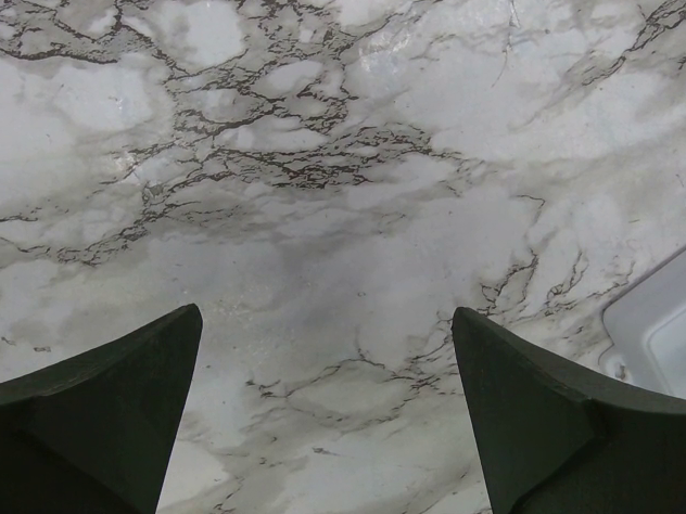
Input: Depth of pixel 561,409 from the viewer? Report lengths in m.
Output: About 0.075 m from the camera.
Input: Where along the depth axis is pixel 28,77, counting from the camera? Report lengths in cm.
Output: Maybe 14.7 cm.
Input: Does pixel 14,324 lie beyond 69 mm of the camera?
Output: Yep.
